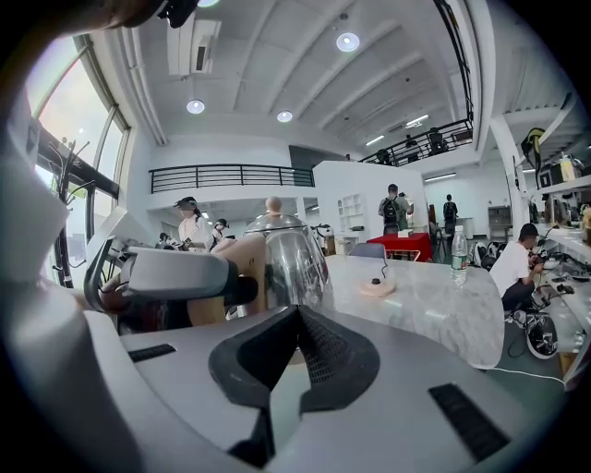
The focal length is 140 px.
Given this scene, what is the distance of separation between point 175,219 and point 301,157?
5.995 metres

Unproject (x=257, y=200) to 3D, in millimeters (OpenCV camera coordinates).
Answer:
(-1437, -1283, 4776)

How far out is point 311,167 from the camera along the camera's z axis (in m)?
5.779

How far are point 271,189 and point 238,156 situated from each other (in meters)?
1.713

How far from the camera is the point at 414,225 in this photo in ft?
8.960

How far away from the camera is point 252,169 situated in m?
4.549

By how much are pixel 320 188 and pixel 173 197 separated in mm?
5054

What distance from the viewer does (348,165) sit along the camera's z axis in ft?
13.359

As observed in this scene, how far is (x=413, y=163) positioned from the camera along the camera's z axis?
3338mm

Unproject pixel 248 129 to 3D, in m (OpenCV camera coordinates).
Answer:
(-1.869, -4.120, 4.429)

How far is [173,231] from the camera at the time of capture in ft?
15.858

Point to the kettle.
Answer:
[286,259]

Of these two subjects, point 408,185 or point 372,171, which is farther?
point 372,171

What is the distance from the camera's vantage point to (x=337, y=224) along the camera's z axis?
14.986ft

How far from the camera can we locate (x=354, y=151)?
6743 mm

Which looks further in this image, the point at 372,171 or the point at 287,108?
the point at 287,108

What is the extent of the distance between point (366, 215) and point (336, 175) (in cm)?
179.3

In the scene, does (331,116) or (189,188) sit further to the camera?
(331,116)
